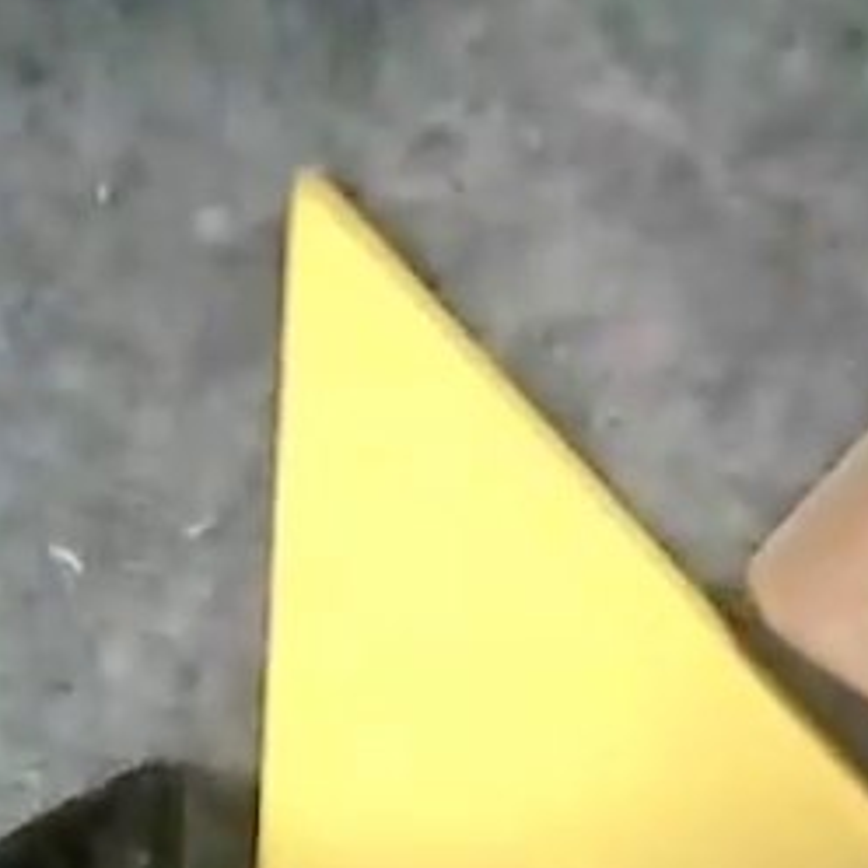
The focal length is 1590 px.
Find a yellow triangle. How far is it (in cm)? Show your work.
Location: (526, 764)
Edges: (264, 727), (837, 752)
Span in the image = √((837 - 264)² + (752 - 727)²) = 574 px
Real span ≈ 4.6 cm
Depth = focal length · real span / span in the image = 1590 · 4.6 / 574 = 12.7 cm
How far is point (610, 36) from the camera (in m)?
0.11
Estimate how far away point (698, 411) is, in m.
0.12
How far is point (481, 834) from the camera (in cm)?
13.3
